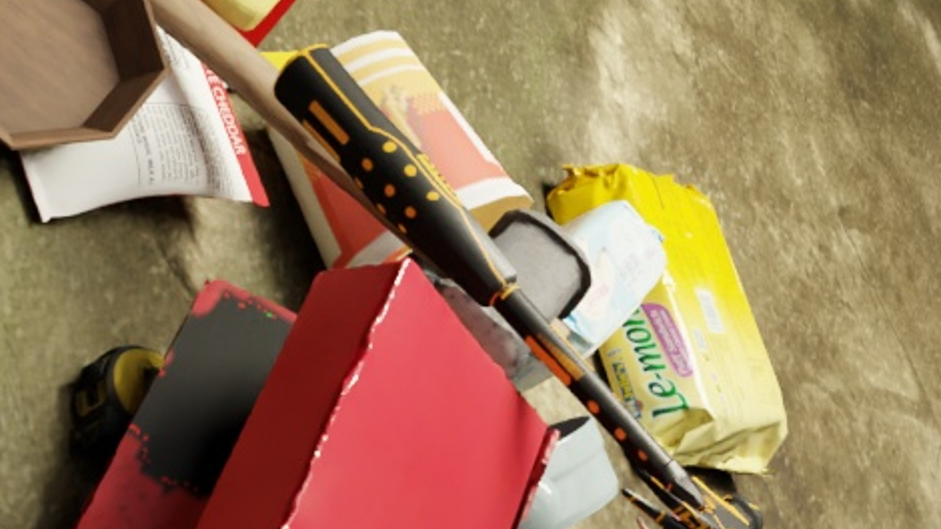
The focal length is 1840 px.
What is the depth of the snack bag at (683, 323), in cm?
132.3
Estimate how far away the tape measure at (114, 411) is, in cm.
86.8
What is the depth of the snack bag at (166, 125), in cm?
94.2
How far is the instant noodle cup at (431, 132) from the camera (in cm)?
105.2
